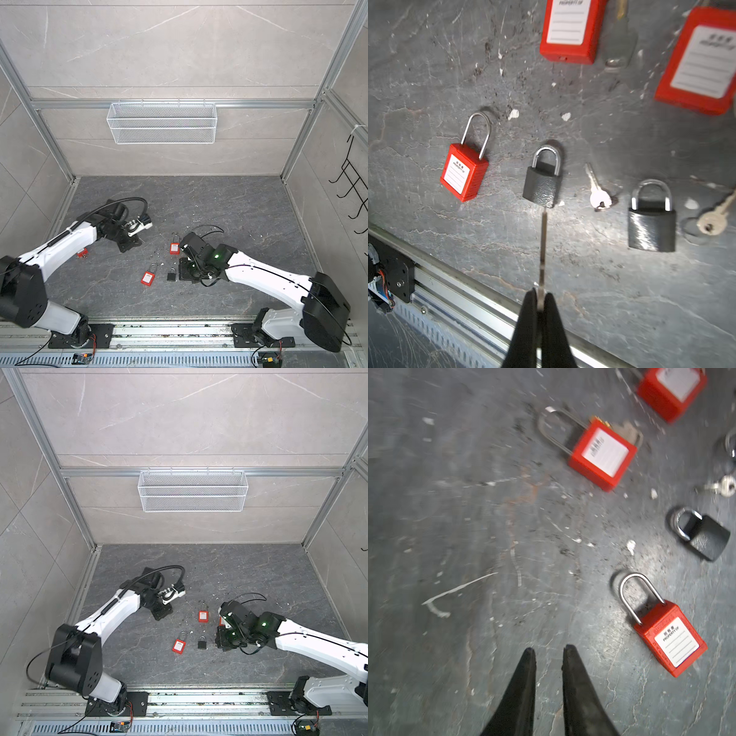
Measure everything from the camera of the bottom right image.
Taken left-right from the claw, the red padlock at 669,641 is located 104 mm to the right.
